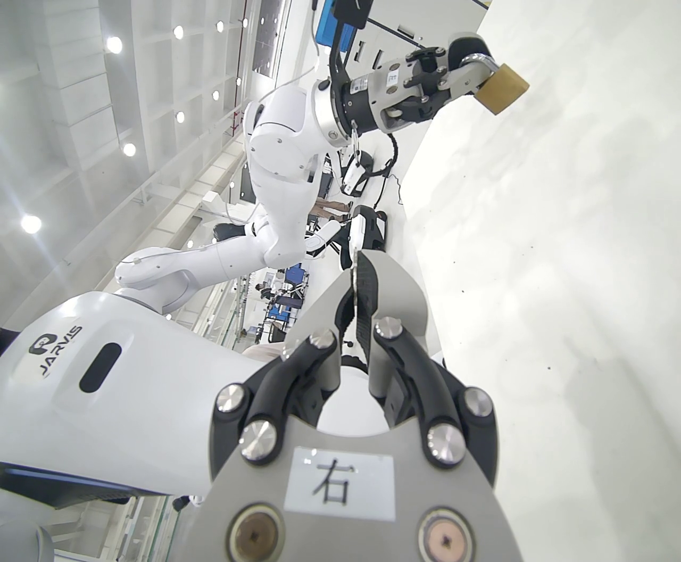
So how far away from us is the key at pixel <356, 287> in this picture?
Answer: It's about 5.4 in away.
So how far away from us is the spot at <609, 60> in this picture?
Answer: It's about 8.8 in away.
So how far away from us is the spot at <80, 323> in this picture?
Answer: It's about 12.2 in away.
